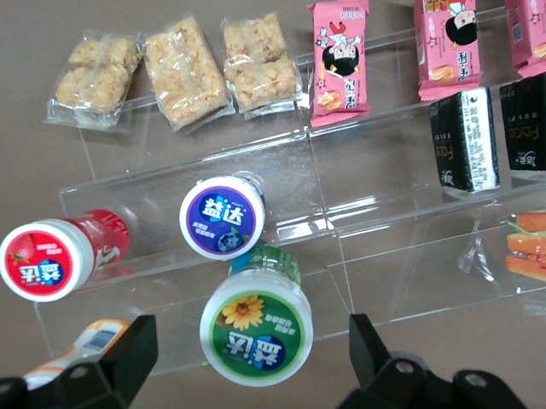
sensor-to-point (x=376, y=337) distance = 116 mm
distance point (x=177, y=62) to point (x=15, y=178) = 239 mm
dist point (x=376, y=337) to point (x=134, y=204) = 339 mm
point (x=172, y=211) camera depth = 384 mm
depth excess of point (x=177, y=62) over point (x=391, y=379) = 246 mm
